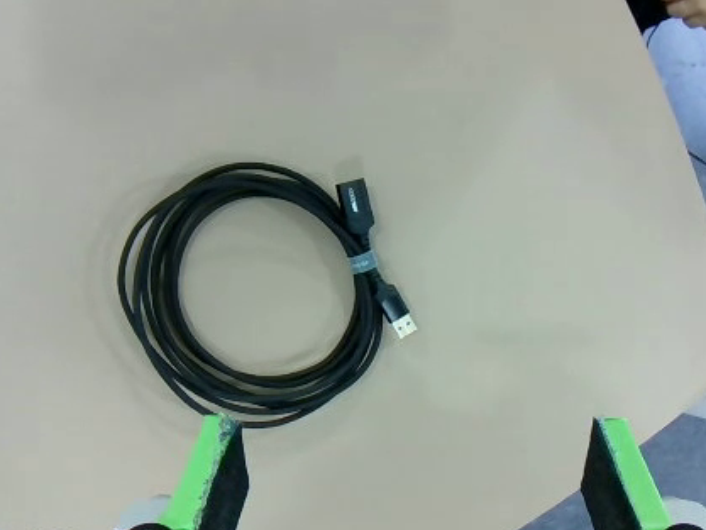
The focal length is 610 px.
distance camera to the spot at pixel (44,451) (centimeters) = 34
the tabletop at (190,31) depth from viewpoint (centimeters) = 37
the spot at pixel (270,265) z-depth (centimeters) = 38
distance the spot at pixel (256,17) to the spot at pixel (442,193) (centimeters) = 17
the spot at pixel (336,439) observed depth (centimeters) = 38
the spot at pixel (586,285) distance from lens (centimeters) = 43
